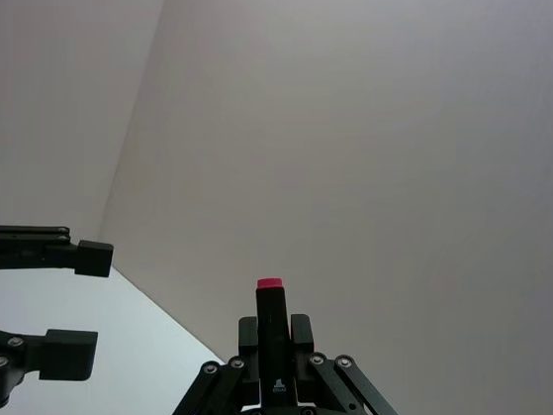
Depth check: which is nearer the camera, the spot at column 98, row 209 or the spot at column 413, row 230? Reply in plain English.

Of the spot at column 98, row 209 and the spot at column 413, row 230, the shallower in depth is the spot at column 413, row 230.

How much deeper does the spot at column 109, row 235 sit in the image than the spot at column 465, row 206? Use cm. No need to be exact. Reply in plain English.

The distance from the camera to the spot at column 109, row 235 exceeds that to the spot at column 465, row 206 by 45 cm.

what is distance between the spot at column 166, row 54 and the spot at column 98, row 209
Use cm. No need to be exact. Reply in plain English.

The distance separating the spot at column 166, row 54 and the spot at column 98, row 209 is roughly 34 cm.

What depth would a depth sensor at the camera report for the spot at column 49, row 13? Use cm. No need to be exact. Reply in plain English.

The spot at column 49, row 13 lies at roughly 59 cm from the camera.

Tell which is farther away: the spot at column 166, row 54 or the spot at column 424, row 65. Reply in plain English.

In this photo, of the spot at column 166, row 54 and the spot at column 424, row 65, the more distant one is the spot at column 166, row 54.

